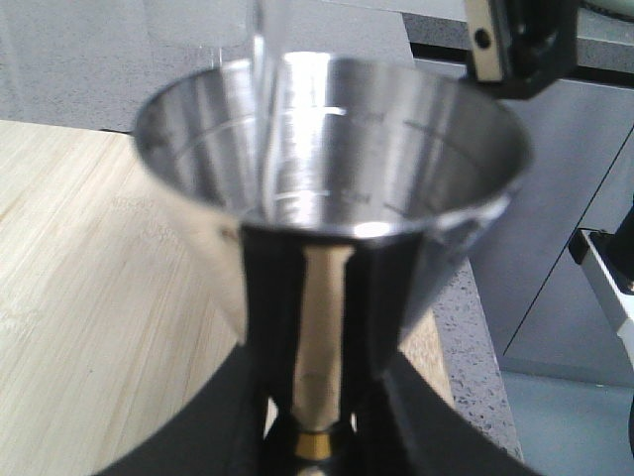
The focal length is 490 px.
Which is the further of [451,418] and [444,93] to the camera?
[444,93]

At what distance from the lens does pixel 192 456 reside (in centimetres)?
6.2

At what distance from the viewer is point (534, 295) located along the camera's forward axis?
1003 mm

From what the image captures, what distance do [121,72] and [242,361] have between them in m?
0.400

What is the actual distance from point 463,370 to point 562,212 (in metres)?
0.750

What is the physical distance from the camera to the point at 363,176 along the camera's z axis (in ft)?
0.380

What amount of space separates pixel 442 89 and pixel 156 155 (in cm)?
5.7

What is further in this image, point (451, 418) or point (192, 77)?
point (192, 77)

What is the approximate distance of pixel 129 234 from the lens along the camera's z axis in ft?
0.779

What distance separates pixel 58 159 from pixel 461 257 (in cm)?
27.2

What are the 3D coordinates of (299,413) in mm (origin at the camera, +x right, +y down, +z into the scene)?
(-3, 34, 86)

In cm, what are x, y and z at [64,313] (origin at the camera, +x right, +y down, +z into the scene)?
(-10.1, 3.8, 19.7)

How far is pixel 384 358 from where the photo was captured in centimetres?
7.7

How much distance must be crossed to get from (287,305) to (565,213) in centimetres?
92.1

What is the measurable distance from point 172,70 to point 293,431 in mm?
410

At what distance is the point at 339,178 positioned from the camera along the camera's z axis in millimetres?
118

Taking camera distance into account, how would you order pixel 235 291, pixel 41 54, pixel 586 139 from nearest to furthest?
pixel 235 291 < pixel 41 54 < pixel 586 139

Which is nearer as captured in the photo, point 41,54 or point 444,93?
point 444,93

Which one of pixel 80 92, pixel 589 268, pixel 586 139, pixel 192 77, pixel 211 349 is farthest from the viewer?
pixel 586 139

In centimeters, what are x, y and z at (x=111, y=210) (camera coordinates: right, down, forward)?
(-10.5, -0.4, 24.9)

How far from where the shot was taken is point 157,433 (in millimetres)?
67

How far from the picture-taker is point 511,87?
0.108 metres

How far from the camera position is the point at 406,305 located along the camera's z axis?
2.59 inches
